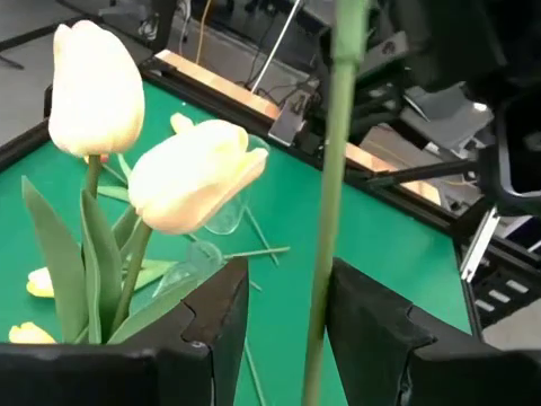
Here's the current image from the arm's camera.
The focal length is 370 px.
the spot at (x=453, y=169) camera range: 695 millimetres.
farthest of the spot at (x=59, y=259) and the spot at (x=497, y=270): The spot at (x=497, y=270).
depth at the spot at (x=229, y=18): 3137 millimetres.
